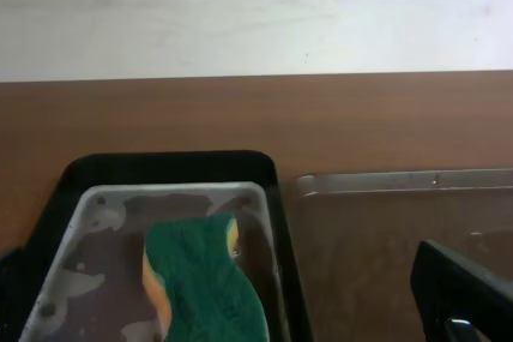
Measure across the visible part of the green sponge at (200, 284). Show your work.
Actual size ≈ 6.5 cm
Opposite edges: (151, 300), (242, 272)
Size in pixels = √((242 − 151)² + (300 − 272)²) = 95 px
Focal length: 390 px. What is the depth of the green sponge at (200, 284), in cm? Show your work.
Distance = focal length × actual size ÷ size in pixels = 390 × 6.5 ÷ 95 = 26.7 cm
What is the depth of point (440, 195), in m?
0.36
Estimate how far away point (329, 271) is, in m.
0.29
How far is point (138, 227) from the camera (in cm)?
33.2
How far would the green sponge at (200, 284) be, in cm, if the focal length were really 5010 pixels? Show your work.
Distance = focal length × actual size ÷ size in pixels = 5010 × 6.5 ÷ 95 = 342.8 cm
